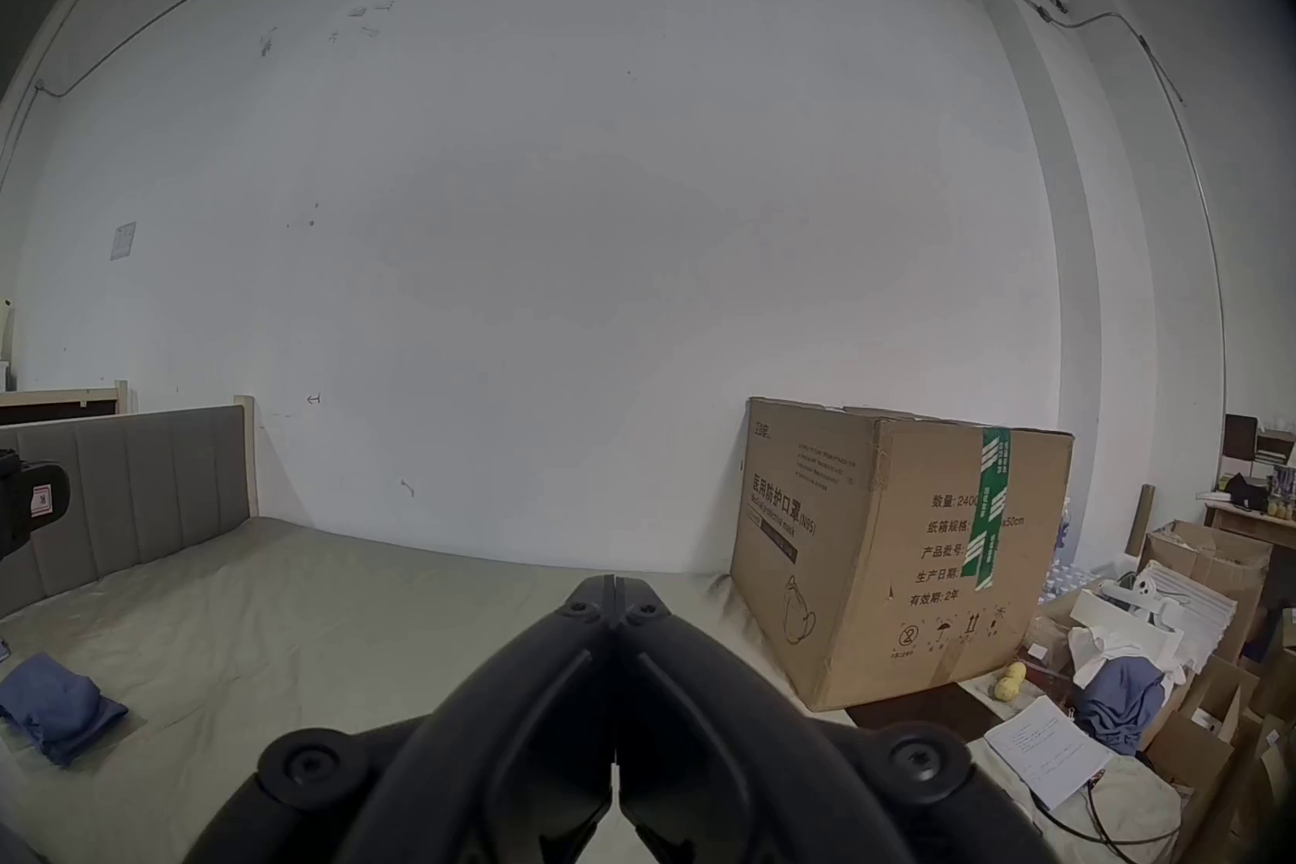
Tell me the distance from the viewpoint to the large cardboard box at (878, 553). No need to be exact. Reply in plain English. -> The depth is 21 inches.
